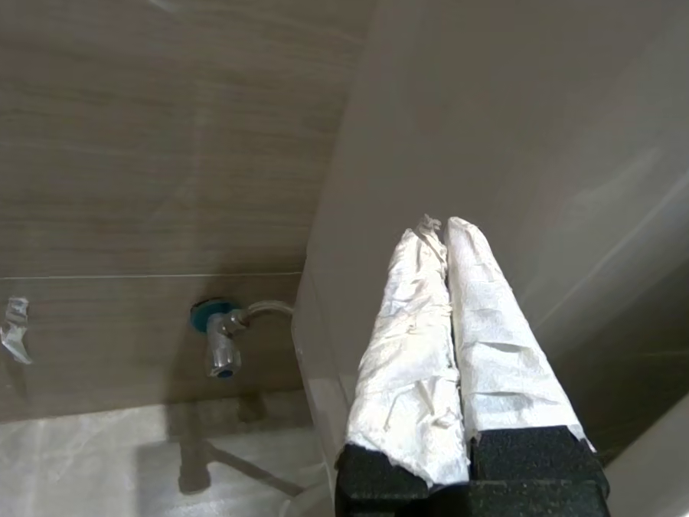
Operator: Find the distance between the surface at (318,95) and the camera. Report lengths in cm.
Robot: 37.1
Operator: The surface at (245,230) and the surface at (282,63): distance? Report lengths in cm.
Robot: 16.2
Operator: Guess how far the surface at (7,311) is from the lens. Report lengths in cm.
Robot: 47.1
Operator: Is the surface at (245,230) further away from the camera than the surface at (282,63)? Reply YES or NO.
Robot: YES
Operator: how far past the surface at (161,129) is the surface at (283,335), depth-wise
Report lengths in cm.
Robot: 22.6
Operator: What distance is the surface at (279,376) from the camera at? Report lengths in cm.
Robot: 68.0
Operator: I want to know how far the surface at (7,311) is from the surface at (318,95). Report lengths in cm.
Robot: 34.2
